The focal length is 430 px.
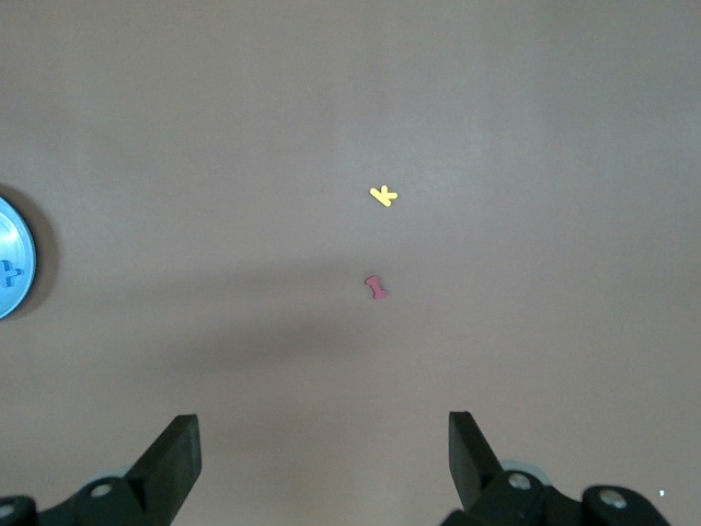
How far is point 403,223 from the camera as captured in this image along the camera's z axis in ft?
1.911

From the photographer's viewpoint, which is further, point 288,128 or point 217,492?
point 217,492

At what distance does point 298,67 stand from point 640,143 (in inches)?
18.52

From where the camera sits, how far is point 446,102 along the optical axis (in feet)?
1.847

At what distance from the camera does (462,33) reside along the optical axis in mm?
552

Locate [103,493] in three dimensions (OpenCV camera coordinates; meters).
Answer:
(-0.060, 0.056, 0.102)

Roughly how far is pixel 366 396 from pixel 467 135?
390 millimetres

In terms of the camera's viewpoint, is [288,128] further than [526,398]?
No

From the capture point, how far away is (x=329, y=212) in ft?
1.908

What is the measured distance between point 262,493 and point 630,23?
83.0 cm

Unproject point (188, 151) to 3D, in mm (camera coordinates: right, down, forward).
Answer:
(-223, -153, 573)

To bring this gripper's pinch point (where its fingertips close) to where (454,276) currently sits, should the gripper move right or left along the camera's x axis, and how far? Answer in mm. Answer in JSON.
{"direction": "right", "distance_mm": 152}

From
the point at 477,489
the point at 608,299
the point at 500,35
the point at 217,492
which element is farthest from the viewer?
the point at 217,492

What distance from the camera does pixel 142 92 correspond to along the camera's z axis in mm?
565

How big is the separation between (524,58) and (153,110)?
499 millimetres

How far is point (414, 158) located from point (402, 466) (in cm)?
44.5

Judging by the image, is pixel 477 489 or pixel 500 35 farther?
pixel 500 35

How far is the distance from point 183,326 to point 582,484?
2.072 ft

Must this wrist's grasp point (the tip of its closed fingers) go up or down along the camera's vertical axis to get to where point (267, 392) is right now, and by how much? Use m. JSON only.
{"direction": "down", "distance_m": 0.126}

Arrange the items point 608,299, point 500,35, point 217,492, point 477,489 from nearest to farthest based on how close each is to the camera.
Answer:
point 477,489 < point 500,35 < point 608,299 < point 217,492

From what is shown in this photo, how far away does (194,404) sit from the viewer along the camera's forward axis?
61.6 cm

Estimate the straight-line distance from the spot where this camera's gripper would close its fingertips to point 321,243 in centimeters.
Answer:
43.3

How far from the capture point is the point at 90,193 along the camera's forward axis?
58.1 centimetres

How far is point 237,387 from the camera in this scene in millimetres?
612

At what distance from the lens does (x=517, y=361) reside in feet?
1.983

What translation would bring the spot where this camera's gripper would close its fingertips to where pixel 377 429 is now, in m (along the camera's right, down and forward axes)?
(0.047, 0.180, 0.454)

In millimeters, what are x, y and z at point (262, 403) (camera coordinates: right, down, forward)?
(-132, 202, 615)
